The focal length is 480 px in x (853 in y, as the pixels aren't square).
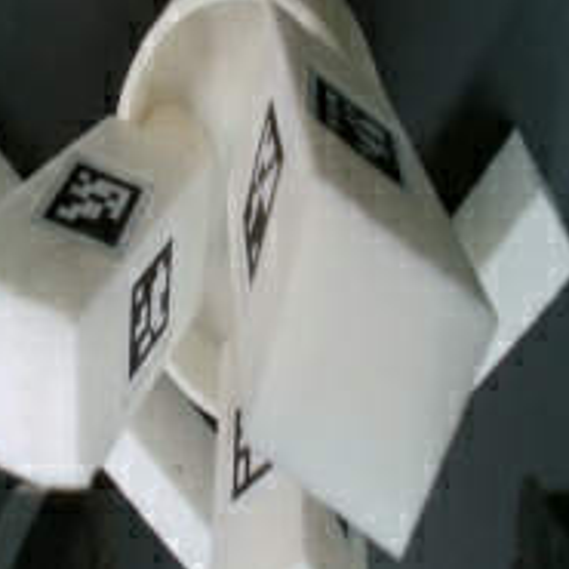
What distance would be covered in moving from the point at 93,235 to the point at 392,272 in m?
0.083

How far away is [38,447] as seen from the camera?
123 millimetres

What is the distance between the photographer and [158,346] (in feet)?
0.504

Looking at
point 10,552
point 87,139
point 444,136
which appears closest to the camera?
point 10,552

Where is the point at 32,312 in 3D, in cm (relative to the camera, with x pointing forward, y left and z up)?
(11.1, 5.7, -0.4)

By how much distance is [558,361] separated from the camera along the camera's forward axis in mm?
198

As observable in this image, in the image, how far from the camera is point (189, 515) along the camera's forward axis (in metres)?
0.212

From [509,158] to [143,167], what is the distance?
0.398ft

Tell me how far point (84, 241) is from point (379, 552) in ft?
0.575

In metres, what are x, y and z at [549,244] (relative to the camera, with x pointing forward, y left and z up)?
(0.151, -0.081, 0.007)

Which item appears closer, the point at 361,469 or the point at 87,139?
the point at 361,469

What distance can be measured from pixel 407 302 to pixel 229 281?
12.4 centimetres

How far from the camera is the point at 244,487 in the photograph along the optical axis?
14.8cm

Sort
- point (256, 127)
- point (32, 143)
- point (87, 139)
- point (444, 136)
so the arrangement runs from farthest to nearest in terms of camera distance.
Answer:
point (32, 143) > point (444, 136) > point (87, 139) > point (256, 127)

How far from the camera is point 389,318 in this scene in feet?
0.276

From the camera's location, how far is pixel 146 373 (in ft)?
0.490

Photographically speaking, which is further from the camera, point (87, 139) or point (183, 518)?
point (183, 518)

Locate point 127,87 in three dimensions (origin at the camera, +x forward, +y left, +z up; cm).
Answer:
(15.6, 5.1, 3.6)

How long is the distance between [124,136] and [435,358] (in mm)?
110

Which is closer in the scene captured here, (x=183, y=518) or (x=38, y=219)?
(x=38, y=219)

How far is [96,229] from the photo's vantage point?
0.424 feet

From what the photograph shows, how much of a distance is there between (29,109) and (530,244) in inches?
7.53

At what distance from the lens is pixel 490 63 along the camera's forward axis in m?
0.168
